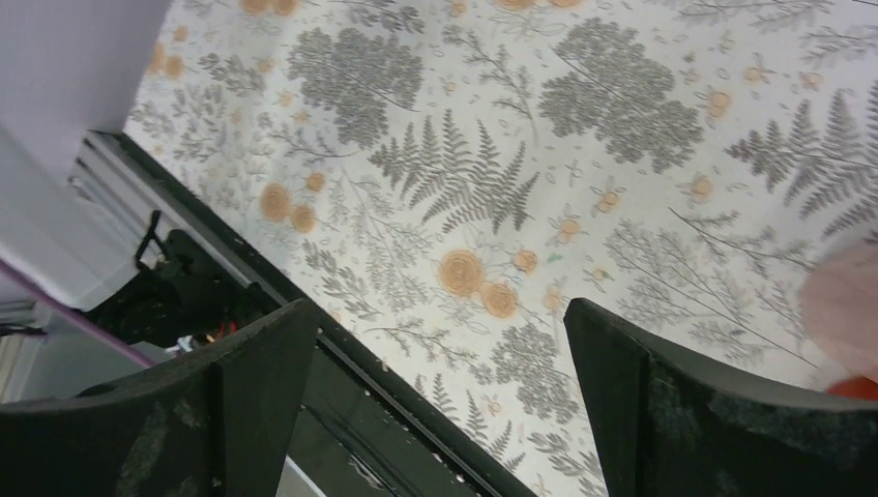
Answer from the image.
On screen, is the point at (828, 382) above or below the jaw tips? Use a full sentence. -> In the photo, the point at (828, 382) is below the jaw tips.
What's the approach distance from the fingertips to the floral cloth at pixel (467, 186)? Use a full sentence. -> Along where the gripper points, the separation between its tips and the floral cloth at pixel (467, 186) is 20.5 centimetres.
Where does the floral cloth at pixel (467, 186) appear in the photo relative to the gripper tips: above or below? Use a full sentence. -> In the photo, the floral cloth at pixel (467, 186) is above the gripper tips.
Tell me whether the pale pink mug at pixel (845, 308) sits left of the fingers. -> No
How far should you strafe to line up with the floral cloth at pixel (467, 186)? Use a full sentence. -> The lateral offset of the floral cloth at pixel (467, 186) from the gripper fingertips is 2.1 centimetres to the right.
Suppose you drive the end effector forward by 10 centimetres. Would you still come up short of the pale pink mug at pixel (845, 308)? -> No
